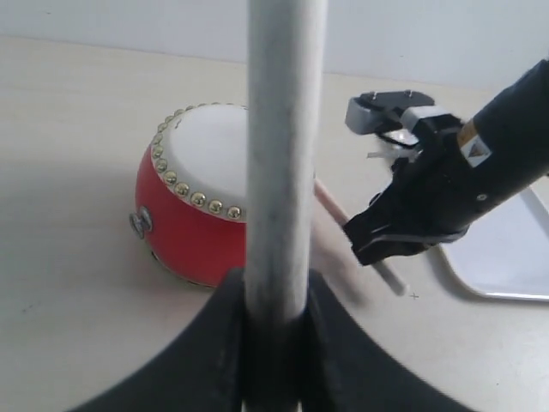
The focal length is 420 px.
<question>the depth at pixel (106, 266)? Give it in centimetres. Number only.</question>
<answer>33.8</answer>
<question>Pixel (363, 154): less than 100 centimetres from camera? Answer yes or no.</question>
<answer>yes</answer>
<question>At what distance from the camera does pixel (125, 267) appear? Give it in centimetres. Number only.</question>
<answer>34.2</answer>
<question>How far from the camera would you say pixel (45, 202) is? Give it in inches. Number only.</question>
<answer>14.3</answer>
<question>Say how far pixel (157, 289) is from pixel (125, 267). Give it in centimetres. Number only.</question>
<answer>3.2</answer>
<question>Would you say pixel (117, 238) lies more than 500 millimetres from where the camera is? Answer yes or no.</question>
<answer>no</answer>
